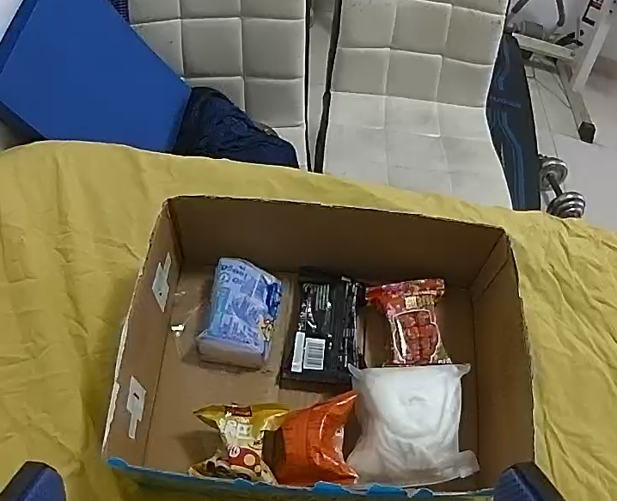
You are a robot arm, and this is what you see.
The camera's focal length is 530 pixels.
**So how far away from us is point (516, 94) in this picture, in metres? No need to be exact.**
1.70m or so.

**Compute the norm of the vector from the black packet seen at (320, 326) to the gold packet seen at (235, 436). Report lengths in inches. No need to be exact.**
Straight line: 6in.

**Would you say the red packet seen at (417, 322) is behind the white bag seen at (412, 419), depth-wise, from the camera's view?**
Yes.

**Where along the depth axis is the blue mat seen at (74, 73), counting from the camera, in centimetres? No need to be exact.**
About 73cm from the camera.

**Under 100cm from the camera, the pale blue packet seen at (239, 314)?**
Yes.

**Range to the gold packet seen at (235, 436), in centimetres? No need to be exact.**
It's about 40cm away.

